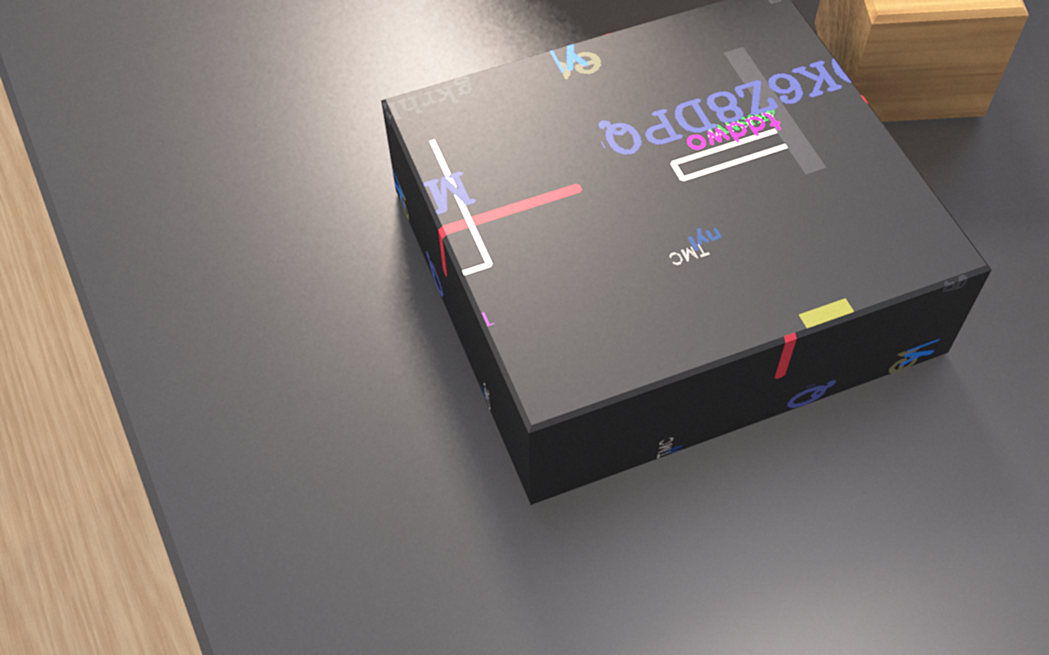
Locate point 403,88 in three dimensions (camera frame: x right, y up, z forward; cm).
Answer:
(-2.7, 5.3, 27.0)

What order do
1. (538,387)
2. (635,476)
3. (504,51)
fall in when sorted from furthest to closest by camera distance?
(504,51) → (635,476) → (538,387)

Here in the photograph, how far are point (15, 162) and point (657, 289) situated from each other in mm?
1315

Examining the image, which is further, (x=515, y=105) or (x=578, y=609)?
(x=515, y=105)

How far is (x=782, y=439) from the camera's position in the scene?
221 mm

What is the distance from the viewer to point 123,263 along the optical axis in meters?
0.245

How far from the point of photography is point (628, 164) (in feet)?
0.721

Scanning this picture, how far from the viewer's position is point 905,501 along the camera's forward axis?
0.214 meters

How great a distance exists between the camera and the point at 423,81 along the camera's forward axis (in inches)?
10.67

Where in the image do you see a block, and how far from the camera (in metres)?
(923, 52), 0.244 metres

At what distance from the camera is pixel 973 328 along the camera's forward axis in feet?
0.765

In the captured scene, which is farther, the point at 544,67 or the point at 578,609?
the point at 544,67

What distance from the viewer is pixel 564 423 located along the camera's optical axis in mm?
193

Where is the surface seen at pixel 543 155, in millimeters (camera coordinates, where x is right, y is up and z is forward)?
(3, 31, 221)

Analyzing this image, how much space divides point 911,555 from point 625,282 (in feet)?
0.222

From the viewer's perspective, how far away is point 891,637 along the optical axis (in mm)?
201

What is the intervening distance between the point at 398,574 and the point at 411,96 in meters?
0.089
